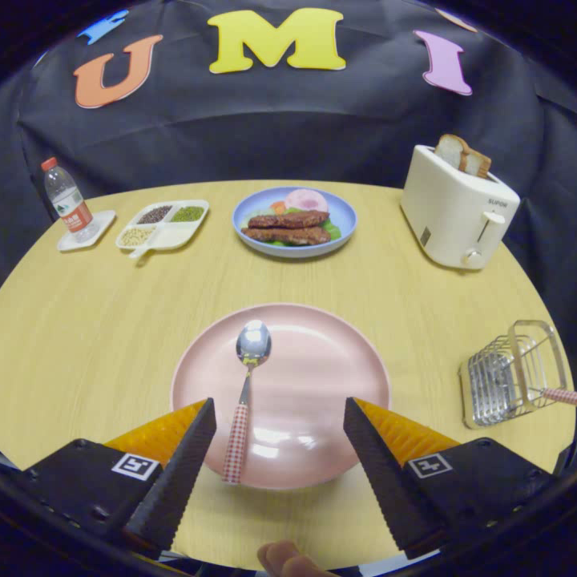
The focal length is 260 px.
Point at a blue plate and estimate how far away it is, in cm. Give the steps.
Location: (256, 203)
Edges: (232, 221), (356, 221)
Span in pixels = 356 - 232 = 124 px
True span ≈ 20.6 cm
Depth = focal length · true span / span in pixels = 260 · 20.6 / 124 = 43.2 cm
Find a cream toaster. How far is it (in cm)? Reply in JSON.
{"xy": [459, 207], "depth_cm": 27.1}
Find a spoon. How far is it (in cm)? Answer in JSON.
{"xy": [252, 341], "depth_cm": 26.2}
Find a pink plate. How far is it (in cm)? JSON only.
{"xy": [324, 367], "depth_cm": 25.4}
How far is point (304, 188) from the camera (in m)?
0.467
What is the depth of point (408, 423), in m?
0.102
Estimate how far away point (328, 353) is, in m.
0.264
